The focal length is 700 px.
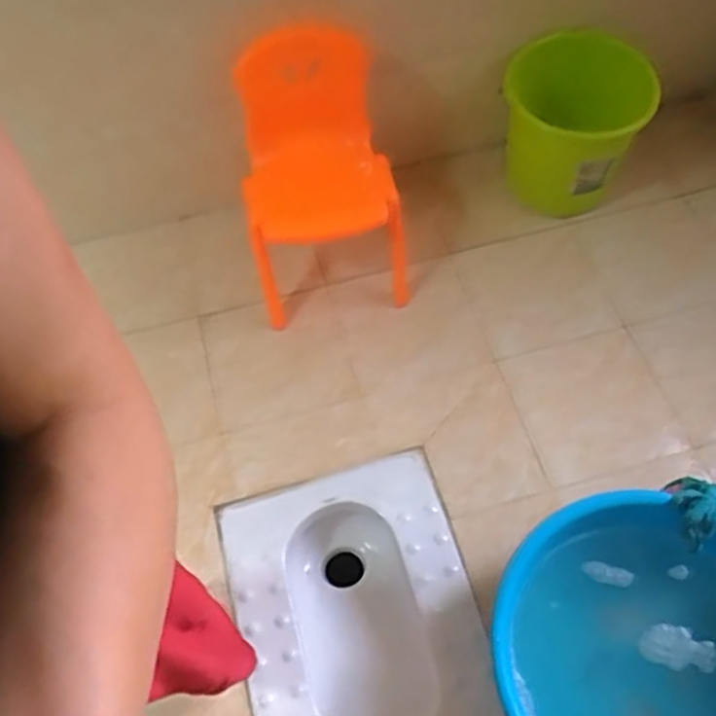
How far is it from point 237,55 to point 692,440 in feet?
3.73

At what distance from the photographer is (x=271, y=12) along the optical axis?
125.5 cm

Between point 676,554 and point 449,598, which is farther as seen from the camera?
point 449,598

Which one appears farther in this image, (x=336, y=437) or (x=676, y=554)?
(x=336, y=437)

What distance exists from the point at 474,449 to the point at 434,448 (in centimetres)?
7.9

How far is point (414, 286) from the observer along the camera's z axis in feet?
5.34

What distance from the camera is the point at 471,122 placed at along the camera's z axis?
1.55 m

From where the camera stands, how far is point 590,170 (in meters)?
1.48

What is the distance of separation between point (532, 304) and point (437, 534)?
1.945 feet

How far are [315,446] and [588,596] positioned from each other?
1.880 feet

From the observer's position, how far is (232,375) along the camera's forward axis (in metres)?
1.46

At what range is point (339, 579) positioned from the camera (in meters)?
1.41

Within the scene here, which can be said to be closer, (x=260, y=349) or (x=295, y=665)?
(x=295, y=665)

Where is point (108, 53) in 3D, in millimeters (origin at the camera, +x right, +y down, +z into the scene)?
(-475, -581, 1330)

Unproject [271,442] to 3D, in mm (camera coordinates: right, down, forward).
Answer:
(-173, 169, 1406)

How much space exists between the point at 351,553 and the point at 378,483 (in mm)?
172

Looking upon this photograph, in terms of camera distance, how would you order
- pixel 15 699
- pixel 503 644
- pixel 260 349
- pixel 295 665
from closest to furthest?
1. pixel 15 699
2. pixel 503 644
3. pixel 295 665
4. pixel 260 349

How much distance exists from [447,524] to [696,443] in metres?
0.51

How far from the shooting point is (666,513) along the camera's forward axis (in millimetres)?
1128

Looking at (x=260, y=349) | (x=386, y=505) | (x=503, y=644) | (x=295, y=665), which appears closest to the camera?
(x=503, y=644)

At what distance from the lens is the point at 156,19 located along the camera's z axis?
4.189 ft

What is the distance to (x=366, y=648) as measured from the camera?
129.4 cm

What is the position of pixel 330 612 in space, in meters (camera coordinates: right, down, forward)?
(-0.053, 0.490, 1.345)
